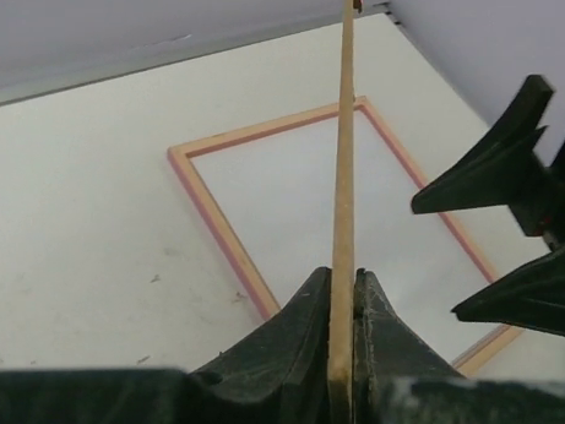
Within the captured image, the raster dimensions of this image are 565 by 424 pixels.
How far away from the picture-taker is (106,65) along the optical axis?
767 millimetres

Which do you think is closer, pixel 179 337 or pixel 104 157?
pixel 179 337

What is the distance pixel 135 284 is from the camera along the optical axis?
613 millimetres

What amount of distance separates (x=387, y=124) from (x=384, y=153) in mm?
65

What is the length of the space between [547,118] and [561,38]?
0.140 metres

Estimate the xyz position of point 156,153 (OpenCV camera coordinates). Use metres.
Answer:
(-0.157, -0.074, 0.711)

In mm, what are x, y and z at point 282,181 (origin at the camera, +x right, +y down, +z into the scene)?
(3, -41, 741)

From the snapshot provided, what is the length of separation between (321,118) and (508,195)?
48.1cm

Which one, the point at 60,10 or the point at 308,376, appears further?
the point at 60,10

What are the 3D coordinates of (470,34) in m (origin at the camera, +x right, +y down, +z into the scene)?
(0.354, -0.335, 0.962)

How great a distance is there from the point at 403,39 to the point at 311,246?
520 mm

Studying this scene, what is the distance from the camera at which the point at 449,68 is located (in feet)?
3.371

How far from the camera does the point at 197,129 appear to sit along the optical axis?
750mm

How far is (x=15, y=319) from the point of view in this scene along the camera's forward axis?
563mm

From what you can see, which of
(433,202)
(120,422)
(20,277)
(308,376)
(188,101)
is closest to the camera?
(120,422)

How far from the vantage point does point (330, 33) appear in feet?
3.090

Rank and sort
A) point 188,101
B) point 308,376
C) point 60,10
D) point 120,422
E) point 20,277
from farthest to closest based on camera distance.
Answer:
point 188,101
point 60,10
point 20,277
point 308,376
point 120,422

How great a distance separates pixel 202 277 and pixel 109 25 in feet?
1.165

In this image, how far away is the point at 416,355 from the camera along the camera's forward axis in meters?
0.082

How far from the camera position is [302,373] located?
77 millimetres

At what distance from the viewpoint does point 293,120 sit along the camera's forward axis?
79.1 centimetres

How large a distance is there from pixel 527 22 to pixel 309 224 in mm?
536

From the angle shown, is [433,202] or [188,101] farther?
[188,101]
